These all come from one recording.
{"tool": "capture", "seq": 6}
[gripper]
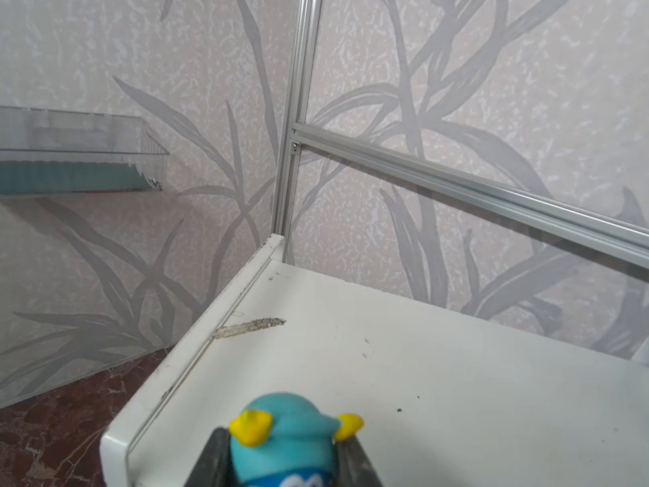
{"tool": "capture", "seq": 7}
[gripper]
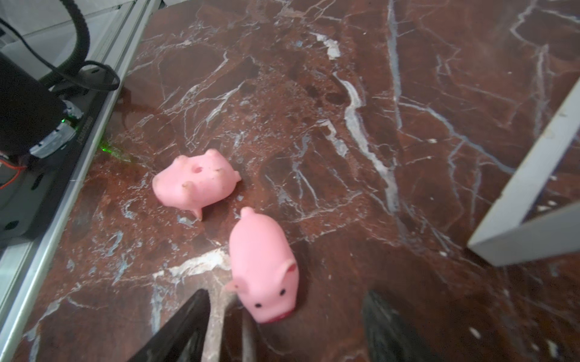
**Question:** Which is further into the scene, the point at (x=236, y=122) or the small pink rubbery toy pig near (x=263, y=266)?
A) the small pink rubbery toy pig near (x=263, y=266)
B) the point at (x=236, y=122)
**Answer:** B) the point at (x=236, y=122)

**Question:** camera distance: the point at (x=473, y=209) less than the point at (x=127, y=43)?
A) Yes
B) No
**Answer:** A) Yes

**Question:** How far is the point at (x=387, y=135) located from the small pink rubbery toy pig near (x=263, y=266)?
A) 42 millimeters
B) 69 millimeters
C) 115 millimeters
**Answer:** C) 115 millimeters

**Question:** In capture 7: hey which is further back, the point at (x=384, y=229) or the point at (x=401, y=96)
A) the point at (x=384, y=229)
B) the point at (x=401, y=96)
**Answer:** B) the point at (x=401, y=96)

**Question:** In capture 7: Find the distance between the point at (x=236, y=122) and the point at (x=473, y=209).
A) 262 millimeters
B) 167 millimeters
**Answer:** B) 167 millimeters

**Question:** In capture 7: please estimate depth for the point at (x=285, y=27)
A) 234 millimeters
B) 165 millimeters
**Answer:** A) 234 millimeters

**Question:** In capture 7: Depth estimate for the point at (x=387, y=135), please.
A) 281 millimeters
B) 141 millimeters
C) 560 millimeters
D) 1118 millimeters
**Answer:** B) 141 millimeters

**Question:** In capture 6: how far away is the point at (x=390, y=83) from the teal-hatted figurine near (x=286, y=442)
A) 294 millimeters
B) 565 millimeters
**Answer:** B) 565 millimeters

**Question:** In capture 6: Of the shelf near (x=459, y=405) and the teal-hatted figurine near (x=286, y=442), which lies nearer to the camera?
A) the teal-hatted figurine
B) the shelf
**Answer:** A) the teal-hatted figurine

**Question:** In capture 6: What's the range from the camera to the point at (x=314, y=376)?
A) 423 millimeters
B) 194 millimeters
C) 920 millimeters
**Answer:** B) 194 millimeters

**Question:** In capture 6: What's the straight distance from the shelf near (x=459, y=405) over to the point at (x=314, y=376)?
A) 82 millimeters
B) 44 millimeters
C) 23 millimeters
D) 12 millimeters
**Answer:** A) 82 millimeters

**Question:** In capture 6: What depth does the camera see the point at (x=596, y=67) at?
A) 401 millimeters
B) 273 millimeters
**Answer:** A) 401 millimeters

